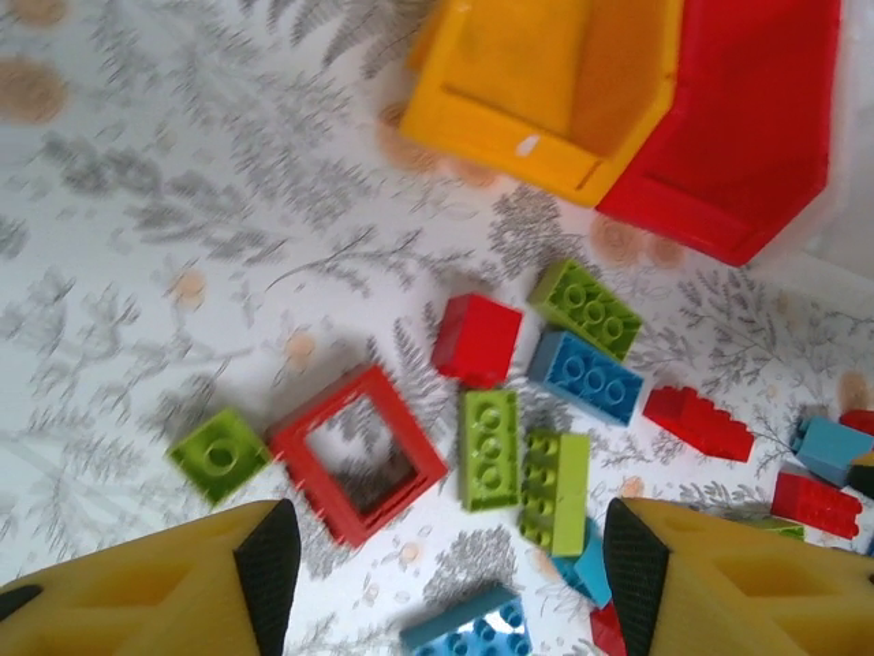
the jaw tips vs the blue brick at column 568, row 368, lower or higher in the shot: lower
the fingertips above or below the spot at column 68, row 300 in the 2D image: below
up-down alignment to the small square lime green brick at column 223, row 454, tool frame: down 77 millimeters
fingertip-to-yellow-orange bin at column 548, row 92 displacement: right 63 millimeters, up 61 millimeters, forward 287 millimeters
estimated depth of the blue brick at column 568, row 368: 306 millimeters
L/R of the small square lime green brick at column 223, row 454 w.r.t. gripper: left
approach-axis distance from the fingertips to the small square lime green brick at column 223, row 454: 113 millimeters
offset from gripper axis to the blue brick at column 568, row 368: right 71 millimeters, down 82 millimeters
